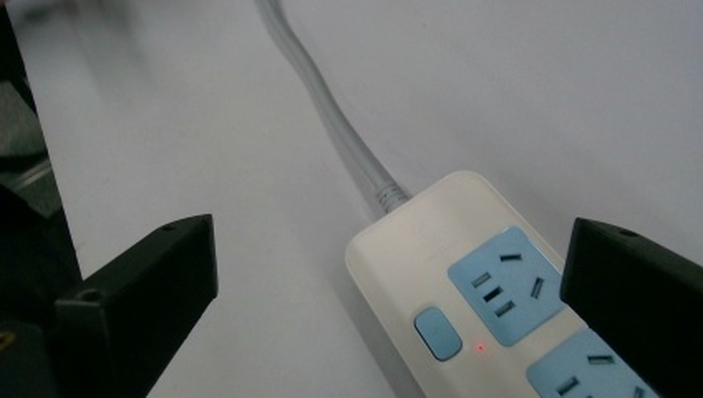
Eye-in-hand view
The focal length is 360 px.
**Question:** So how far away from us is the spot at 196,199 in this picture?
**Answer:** 8.4 inches

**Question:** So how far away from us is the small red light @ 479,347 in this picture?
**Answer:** 4.9 inches

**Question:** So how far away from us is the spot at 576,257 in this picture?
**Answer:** 3.4 inches

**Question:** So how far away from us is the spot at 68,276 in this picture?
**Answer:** 13.0 inches

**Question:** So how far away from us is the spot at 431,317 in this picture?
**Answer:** 5.2 inches

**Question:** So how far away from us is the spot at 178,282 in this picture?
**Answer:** 2.9 inches

